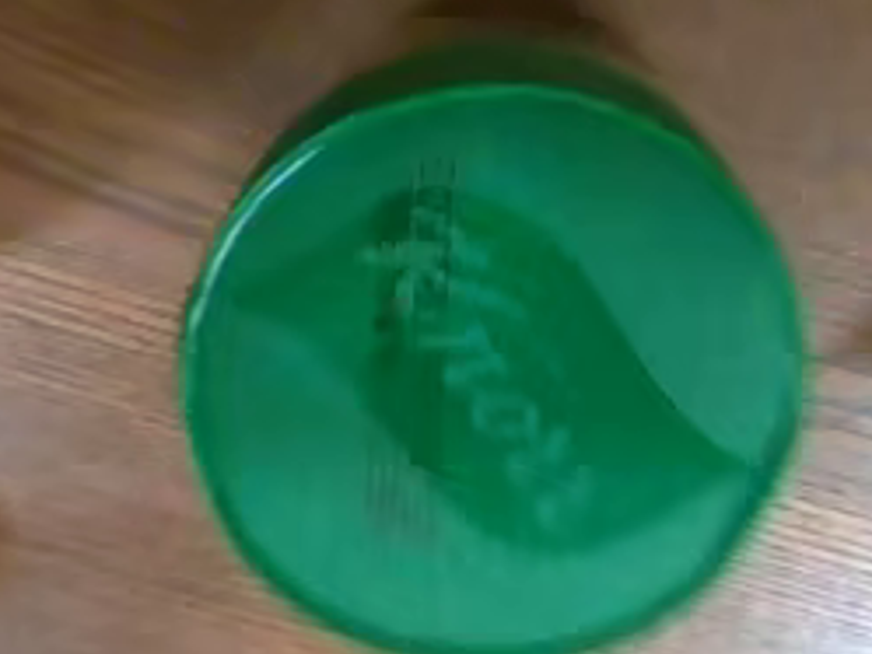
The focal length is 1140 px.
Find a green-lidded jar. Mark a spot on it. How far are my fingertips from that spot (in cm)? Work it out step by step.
Where the fingertips would meet: at (569, 604), depth ~ 9.5 cm
Green-lidded jar: at (495, 337), depth ~ 11.6 cm
Ahead = object depth - fingertip depth = 11.6 - 9.5 = 2.1 cm
Right of the fingertips ~ -0.8 cm
Down from the fingertips ~ -2.0 cm
Total distance = sqrt(ahead**2 + right**2 + down**2) = sqrt(2.1**2 + (-0.8)**2 + (-2.0)**2) = 3.0 cm
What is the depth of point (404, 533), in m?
0.122
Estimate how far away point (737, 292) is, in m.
0.114
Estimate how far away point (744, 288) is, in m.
0.114
